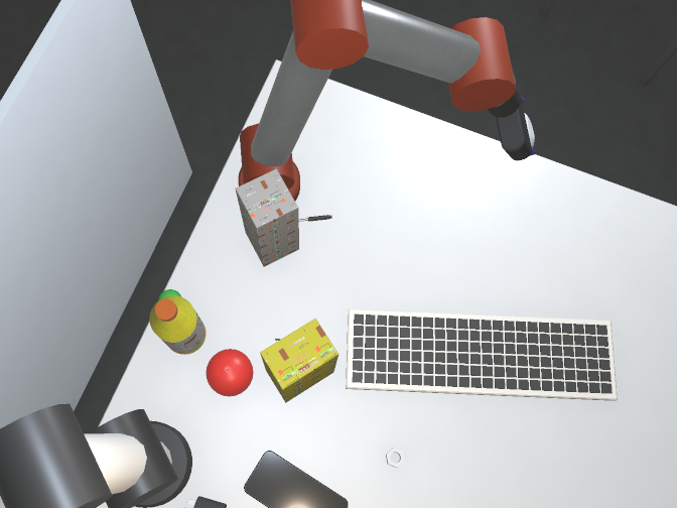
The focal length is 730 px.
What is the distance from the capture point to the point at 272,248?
1163 millimetres

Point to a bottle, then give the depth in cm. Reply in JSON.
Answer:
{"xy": [177, 325], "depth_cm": 104.5}

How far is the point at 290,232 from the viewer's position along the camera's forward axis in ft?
3.728

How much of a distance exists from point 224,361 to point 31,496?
44.4 centimetres

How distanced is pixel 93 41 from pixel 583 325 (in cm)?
98.3

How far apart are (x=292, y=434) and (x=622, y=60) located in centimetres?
176.2

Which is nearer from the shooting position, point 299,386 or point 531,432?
point 299,386

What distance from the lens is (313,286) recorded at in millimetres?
1225

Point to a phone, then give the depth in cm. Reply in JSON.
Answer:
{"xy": [288, 486], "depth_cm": 112.0}

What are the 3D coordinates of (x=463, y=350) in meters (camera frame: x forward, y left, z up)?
(1.187, -0.203, -0.156)

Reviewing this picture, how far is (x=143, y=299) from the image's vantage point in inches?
79.78

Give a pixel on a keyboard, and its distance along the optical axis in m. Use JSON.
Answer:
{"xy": [480, 355], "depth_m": 1.186}

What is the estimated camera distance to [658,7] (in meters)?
2.391

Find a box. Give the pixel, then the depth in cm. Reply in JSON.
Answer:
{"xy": [269, 217], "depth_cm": 104.7}

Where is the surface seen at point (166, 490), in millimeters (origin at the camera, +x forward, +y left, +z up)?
(1084, 257, -354)

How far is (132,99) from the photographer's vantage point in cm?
155.0

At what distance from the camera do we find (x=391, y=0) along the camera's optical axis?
2356mm

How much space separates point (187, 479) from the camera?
3.638ft

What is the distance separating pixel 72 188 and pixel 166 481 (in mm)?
717

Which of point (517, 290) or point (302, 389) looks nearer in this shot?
point (302, 389)
